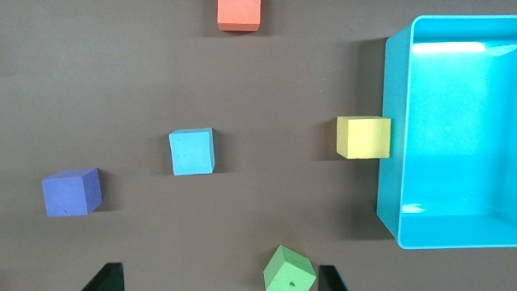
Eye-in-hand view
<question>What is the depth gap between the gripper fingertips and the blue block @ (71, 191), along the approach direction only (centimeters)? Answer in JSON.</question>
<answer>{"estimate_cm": 33.5}</answer>
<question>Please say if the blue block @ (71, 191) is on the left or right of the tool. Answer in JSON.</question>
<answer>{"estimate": "left"}</answer>
